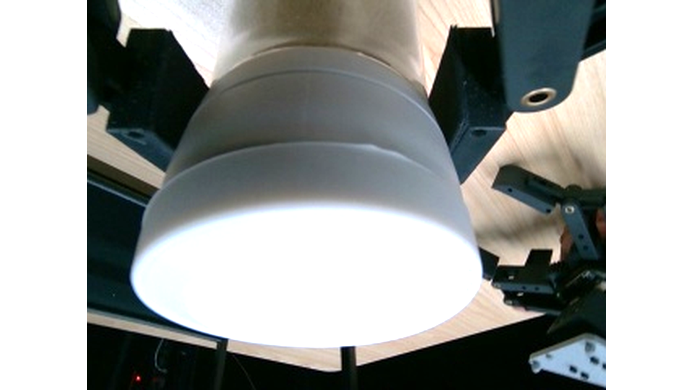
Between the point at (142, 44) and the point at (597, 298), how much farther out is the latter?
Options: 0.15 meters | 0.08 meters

0.15 meters

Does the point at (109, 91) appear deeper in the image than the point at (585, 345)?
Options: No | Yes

No

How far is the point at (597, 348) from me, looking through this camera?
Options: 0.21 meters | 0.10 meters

0.21 meters

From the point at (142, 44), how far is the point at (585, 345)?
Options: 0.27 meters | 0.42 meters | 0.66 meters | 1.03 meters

0.27 meters

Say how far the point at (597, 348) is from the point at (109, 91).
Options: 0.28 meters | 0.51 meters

0.28 meters

